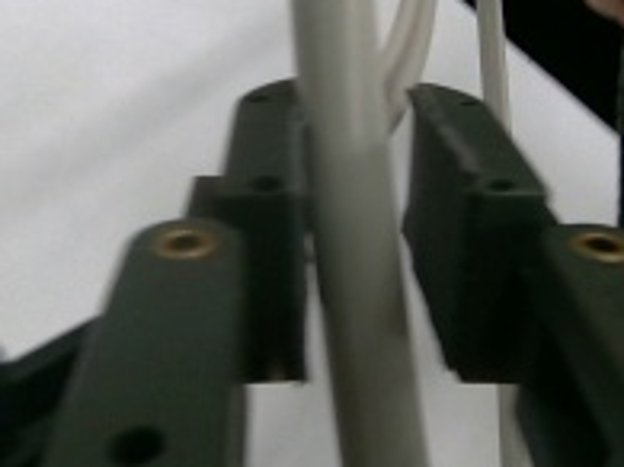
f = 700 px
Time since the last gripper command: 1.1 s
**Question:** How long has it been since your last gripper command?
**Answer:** 1.1 s

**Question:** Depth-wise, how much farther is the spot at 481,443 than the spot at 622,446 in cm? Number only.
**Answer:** 25.0

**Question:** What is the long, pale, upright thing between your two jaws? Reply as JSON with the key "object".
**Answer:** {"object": "a grey-white rod or tube"}

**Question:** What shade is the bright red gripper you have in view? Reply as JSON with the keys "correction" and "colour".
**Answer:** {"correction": "The gripper is not bright red.", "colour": "dark grey or black"}

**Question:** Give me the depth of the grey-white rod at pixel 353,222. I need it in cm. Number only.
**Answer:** 9.2

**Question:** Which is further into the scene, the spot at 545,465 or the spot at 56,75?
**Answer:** spot at 56,75

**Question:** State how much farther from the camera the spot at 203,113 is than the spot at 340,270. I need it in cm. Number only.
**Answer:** 24.5

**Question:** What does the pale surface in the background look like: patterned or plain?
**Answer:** It looks plain and whitish, with only some soft shading across it.

